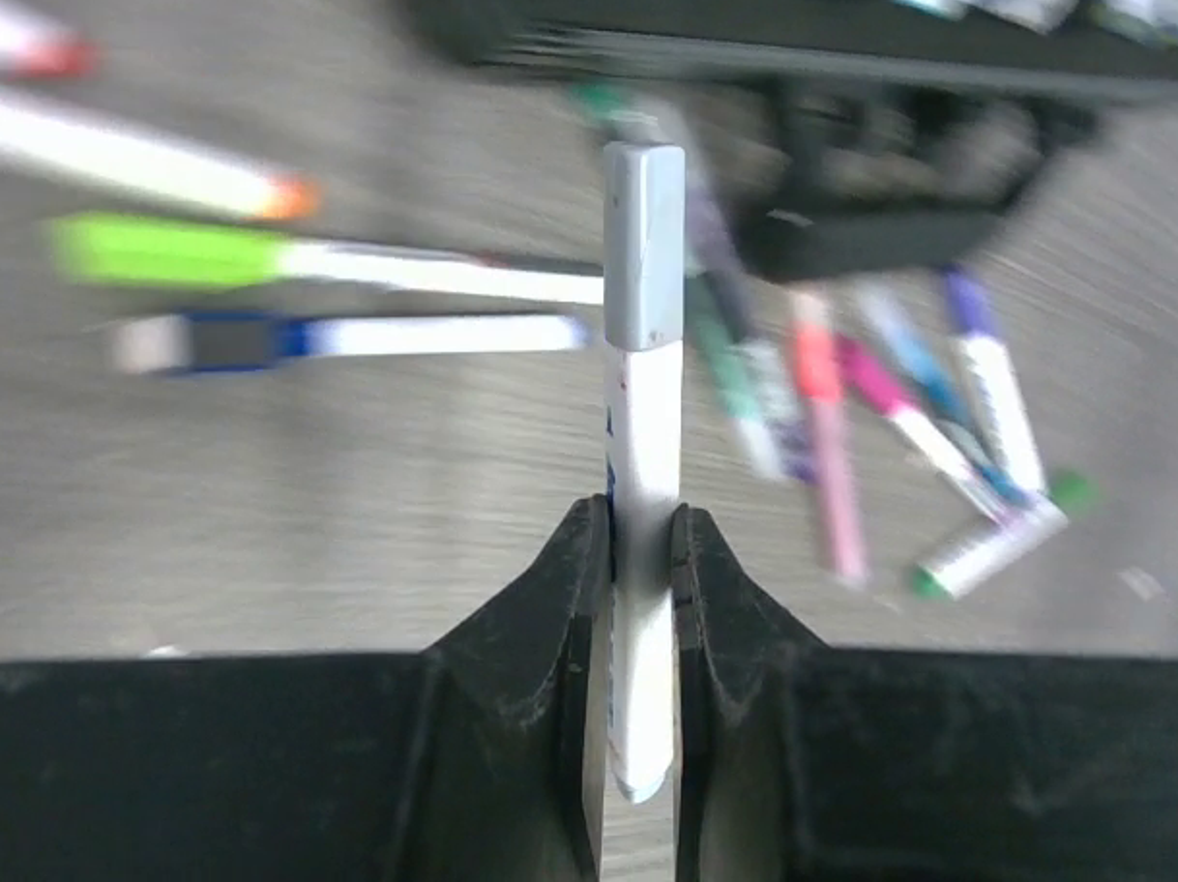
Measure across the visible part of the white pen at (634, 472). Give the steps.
Real size ≈ 1.2 cm
Edges: (609, 472), (680, 473)
Size in pixels = √((680 - 609)² + (473 - 472)²) = 71 px
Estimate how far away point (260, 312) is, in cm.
19.3
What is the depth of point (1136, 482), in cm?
45.7
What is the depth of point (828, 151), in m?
0.235
